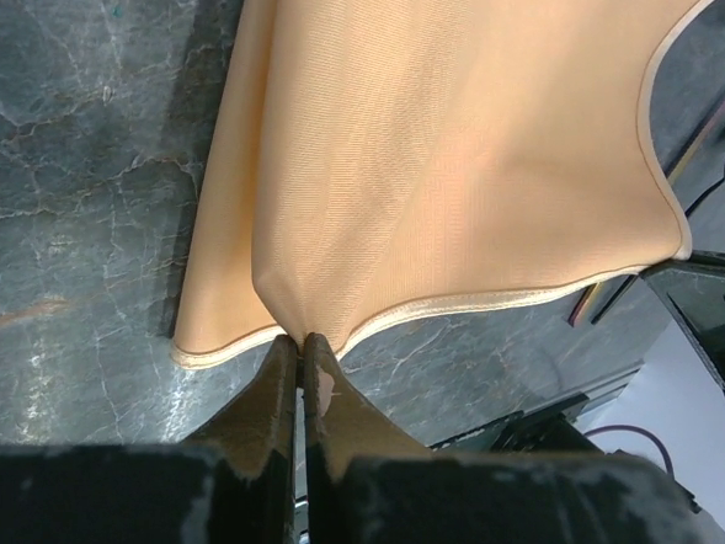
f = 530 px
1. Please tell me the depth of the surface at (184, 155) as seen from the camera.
14.7 centimetres
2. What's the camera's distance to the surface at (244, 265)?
17.3 centimetres
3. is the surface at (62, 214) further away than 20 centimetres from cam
no
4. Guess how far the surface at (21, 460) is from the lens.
3.1 centimetres
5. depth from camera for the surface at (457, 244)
22.4 centimetres
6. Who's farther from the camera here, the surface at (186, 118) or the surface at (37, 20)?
the surface at (186, 118)
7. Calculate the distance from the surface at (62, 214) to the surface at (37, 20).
4.8 centimetres
